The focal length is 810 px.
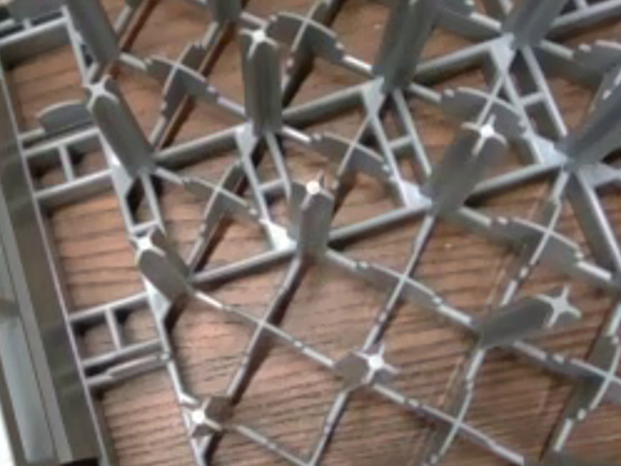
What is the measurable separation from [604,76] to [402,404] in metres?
0.145

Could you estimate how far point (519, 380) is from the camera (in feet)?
1.042

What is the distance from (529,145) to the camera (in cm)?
32.5

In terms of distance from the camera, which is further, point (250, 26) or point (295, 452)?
point (250, 26)

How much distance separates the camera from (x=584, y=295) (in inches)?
12.68

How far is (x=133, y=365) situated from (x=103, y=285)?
37 mm

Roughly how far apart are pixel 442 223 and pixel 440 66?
0.202 ft

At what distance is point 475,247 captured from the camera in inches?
12.89

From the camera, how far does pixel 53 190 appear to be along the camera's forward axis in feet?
1.033

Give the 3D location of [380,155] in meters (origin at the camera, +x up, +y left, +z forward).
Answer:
(0.029, -0.025, 0.316)

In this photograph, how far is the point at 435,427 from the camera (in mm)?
310

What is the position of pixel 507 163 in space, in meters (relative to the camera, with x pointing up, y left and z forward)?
(0.027, -0.073, 0.332)

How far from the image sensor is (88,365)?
0.303 metres

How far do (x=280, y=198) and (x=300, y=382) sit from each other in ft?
0.237

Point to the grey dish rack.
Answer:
(492, 180)

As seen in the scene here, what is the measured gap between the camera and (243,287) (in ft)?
1.045
